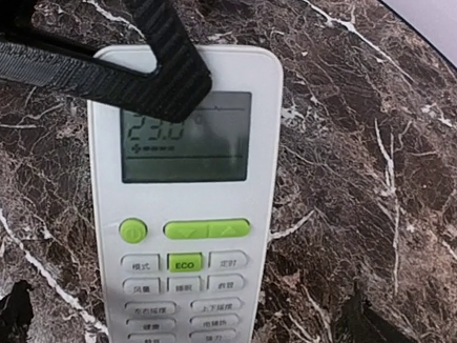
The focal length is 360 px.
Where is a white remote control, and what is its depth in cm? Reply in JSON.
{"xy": [184, 189], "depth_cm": 10.5}
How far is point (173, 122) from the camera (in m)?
0.095
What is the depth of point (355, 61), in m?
0.363
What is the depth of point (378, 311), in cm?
24.3
